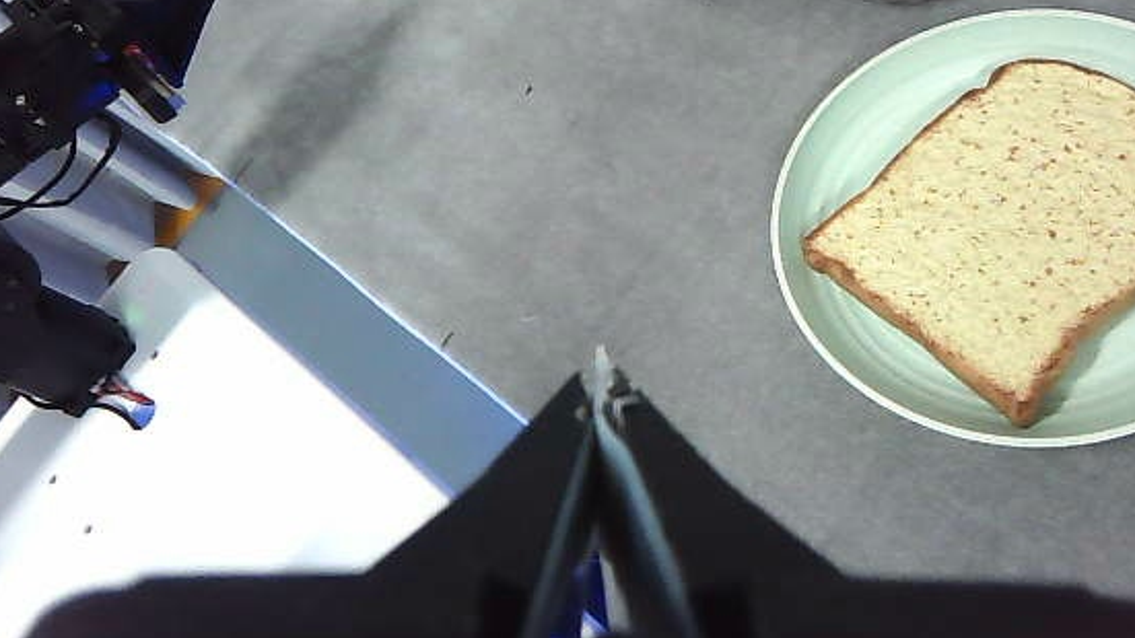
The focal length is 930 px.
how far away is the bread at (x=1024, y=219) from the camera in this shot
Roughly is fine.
It's roughly 38 centimetres from the lens.

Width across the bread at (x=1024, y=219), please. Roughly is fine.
14 centimetres or so.

